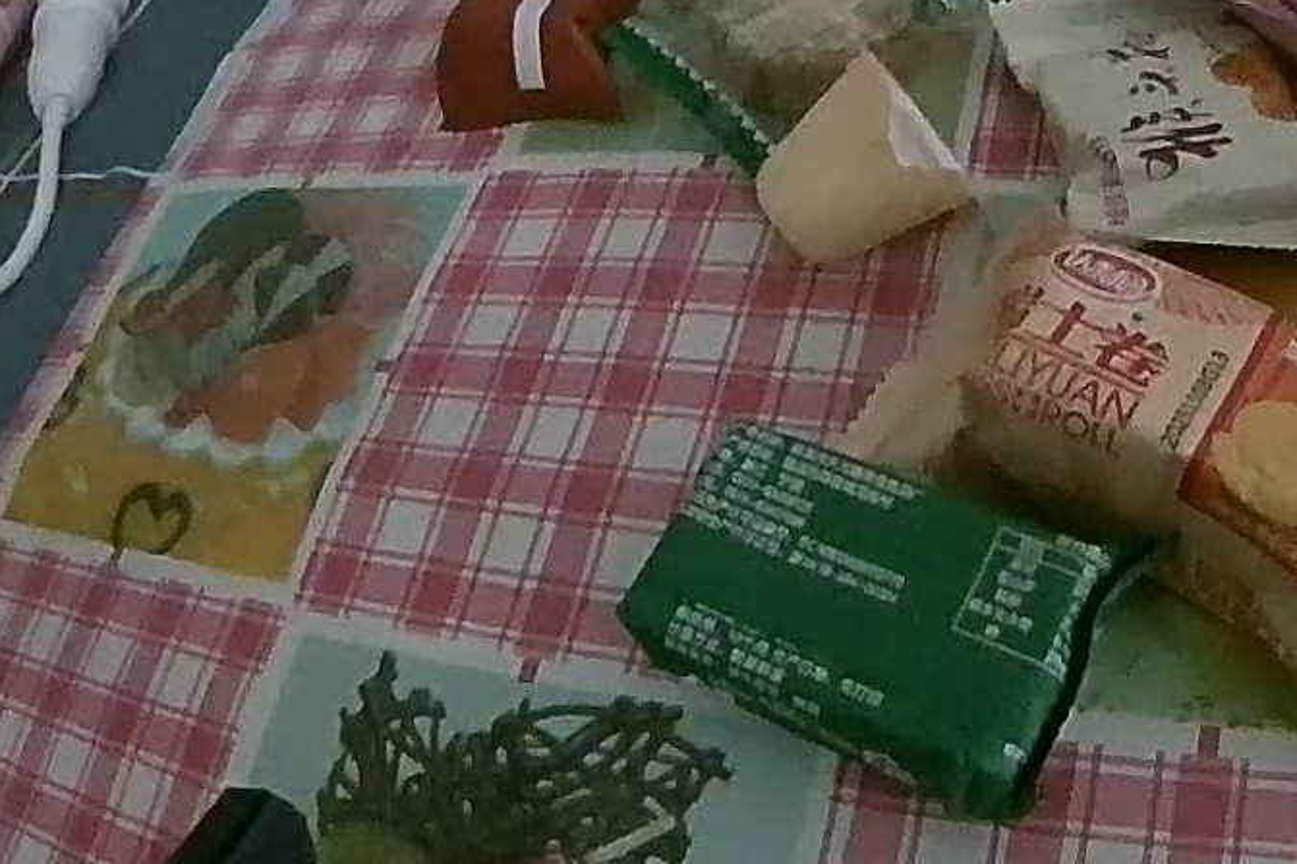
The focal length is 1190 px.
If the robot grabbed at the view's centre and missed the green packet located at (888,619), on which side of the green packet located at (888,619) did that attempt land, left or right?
left

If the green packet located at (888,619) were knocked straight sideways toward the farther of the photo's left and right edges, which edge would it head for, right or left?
left

